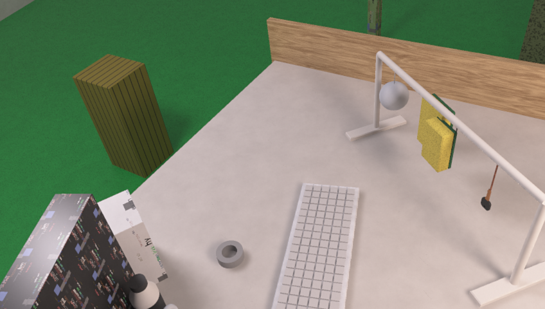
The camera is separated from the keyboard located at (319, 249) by 928mm.
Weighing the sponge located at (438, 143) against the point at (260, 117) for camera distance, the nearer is the sponge located at (438, 143).
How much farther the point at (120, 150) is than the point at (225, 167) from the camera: 1199mm.
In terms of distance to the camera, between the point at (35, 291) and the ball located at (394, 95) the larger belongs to the ball located at (394, 95).
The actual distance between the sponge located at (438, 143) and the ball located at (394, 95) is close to 192mm.
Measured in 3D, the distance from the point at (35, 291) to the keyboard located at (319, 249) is 519mm.
